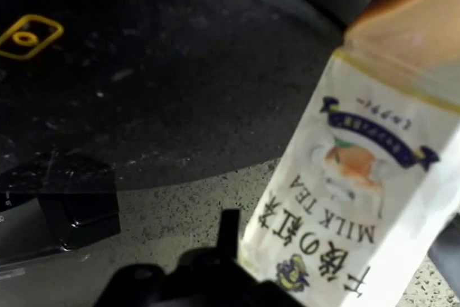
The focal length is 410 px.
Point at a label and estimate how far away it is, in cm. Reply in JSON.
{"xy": [390, 150], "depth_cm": 11.7}
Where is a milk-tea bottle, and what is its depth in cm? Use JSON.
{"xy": [450, 54], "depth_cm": 11.0}
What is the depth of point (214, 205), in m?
0.382
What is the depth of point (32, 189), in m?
0.286
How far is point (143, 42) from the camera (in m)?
0.126
